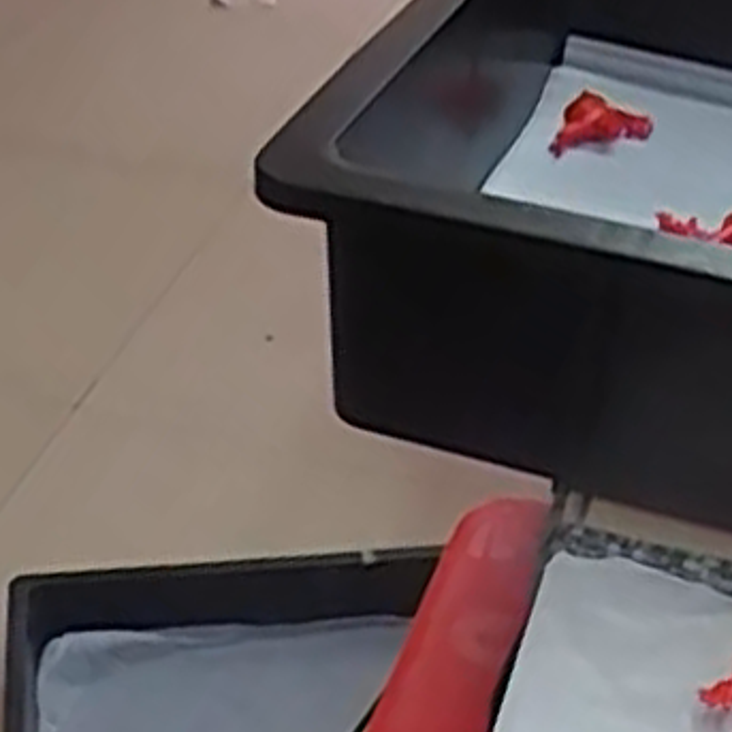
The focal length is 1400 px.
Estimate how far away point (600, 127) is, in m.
0.575
